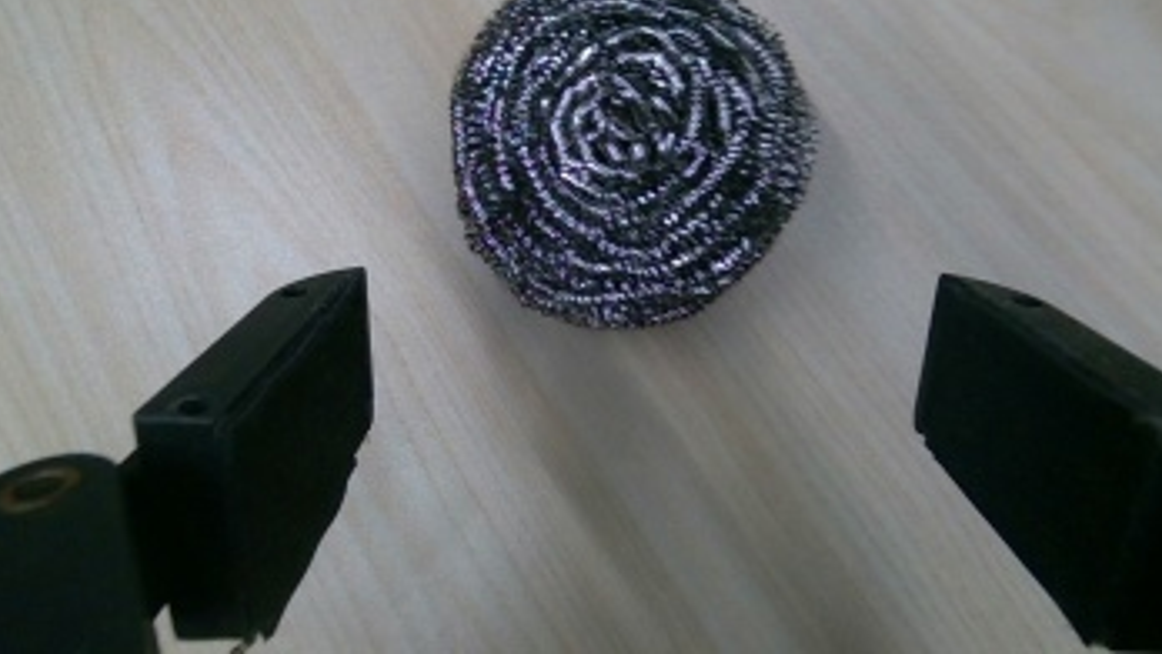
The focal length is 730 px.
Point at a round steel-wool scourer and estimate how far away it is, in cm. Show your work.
Pixel: (636, 115)
Edge pixels: (494, 269), (749, 14)
Size in the image = √((749 − 494)² + (269 − 14)²) = 361 px
Actual size ≈ 5.6 cm
Depth = focal length × actual size / size in the image = 730 × 5.6 / 361 = 11.3 cm
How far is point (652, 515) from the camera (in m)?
0.136
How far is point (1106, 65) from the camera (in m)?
0.142
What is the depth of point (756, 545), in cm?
13.4
